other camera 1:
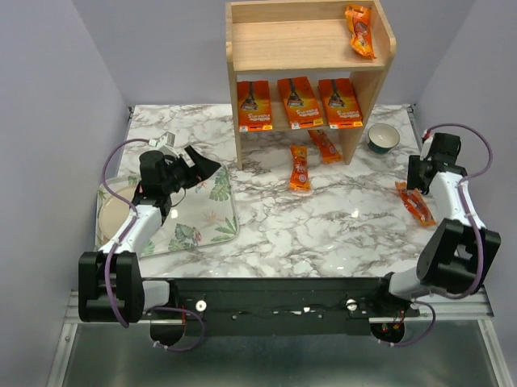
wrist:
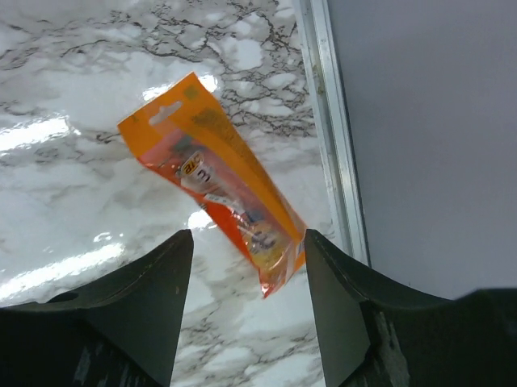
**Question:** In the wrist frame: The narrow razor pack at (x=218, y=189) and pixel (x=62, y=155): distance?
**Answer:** Roughly 10.9 cm.

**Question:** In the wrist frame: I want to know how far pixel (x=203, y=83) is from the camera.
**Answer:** Roughly 22.8 cm.

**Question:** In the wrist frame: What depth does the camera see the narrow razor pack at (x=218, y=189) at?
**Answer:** Roughly 21.8 cm.

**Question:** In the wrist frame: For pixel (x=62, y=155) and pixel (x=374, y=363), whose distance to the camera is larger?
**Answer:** Pixel (x=62, y=155).

